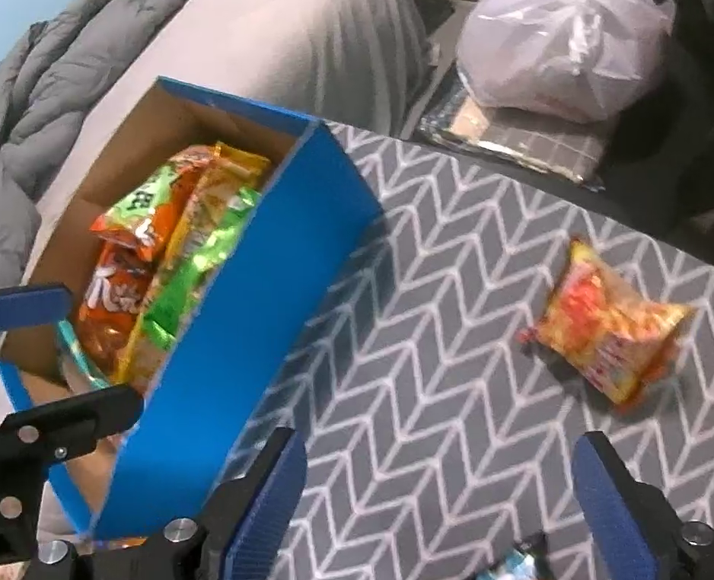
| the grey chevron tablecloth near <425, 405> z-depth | 11.6 inches. |
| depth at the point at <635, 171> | 19.9 inches. |
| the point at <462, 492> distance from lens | 10.5 inches. |
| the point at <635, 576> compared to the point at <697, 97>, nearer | The point at <635, 576>. |
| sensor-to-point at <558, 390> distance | 10.4 inches. |
